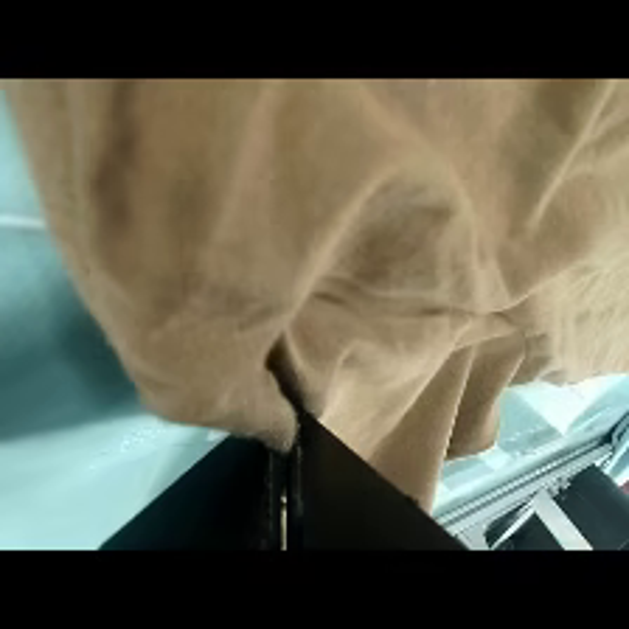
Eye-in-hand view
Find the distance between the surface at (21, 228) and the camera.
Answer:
The depth is 9.3cm.
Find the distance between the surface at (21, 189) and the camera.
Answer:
The depth is 8.9cm.
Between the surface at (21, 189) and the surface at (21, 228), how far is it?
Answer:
0.6cm
